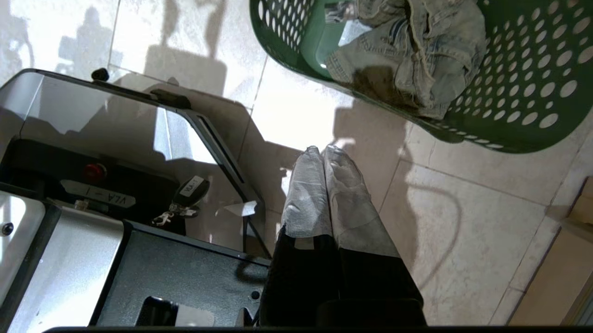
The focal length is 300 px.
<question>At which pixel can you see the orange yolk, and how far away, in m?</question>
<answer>Orange yolk not visible</answer>
